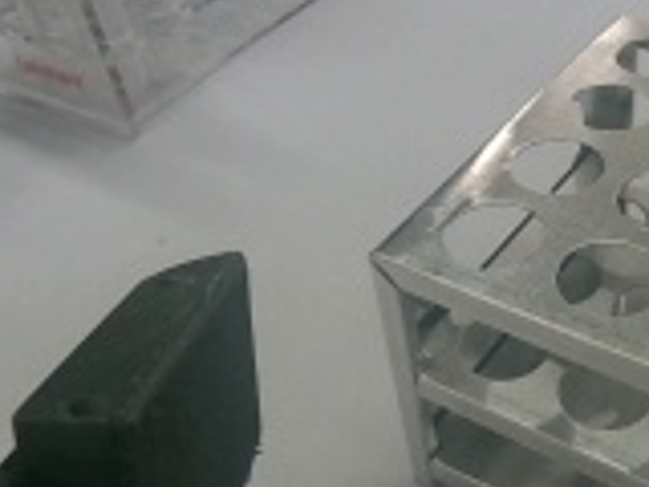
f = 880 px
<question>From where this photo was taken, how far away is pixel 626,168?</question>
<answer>16.6cm.</answer>
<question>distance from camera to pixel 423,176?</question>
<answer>29.7cm.</answer>
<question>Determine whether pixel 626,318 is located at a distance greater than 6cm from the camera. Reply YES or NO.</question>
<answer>YES.</answer>
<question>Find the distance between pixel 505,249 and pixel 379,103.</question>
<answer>18.7cm.</answer>
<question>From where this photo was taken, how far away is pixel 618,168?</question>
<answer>16.7cm.</answer>
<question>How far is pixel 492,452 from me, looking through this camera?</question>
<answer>19.2cm.</answer>
